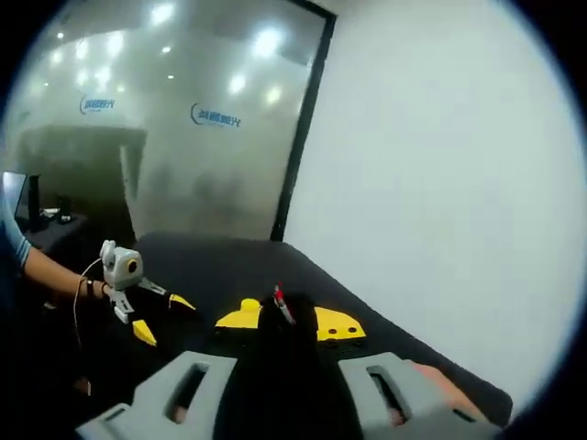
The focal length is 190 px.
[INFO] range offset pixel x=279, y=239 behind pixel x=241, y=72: 0.32 m
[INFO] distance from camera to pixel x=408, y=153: 0.47 m
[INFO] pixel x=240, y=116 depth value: 0.79 m
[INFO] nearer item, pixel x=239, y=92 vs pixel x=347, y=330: pixel x=347, y=330
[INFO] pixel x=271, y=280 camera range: 0.59 m
